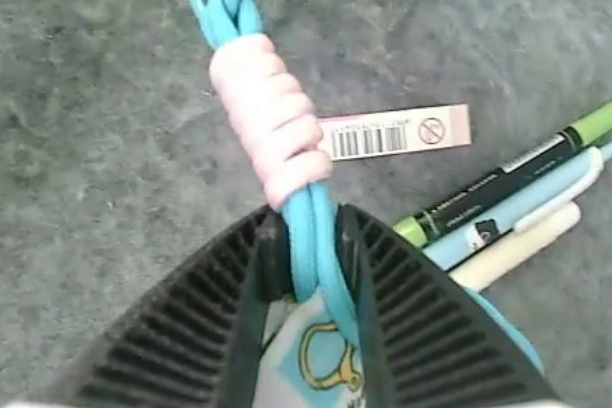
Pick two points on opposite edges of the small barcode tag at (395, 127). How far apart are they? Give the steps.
Real size ≈ 1.6 cm
Edges: (393, 111), (398, 152)
Size in the image = √((398 − 393)² + (152 − 111)²) = 41 px
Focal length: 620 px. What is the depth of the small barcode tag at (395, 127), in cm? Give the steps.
Depth = focal length × real size / size in the image = 620 × 1.6 / 41 = 24.2 cm
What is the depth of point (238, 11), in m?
0.135
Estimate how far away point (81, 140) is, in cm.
22.9
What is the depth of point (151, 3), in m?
0.235
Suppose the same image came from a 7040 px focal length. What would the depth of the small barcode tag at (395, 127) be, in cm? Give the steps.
Depth = focal length × real size / size in the image = 7040 × 1.6 / 41 = 274.7 cm
